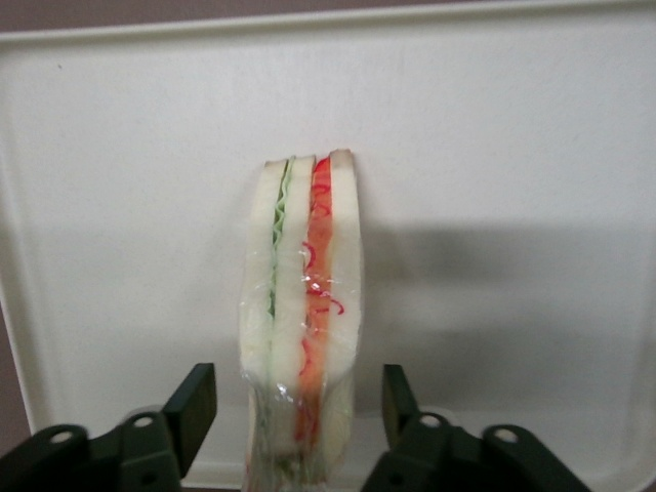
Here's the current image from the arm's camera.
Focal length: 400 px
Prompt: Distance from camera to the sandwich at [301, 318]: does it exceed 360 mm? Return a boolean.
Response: False

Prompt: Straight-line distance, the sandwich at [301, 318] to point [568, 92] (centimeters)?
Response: Around 17.0 cm.

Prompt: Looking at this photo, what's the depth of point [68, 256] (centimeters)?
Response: Approximately 23.4 cm.

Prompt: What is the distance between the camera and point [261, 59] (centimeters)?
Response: Point [261, 59] sits about 20.1 cm away.

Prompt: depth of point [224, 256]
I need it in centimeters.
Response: About 22.6 cm from the camera.

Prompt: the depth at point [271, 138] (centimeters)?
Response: The camera is 20.9 cm from point [271, 138].

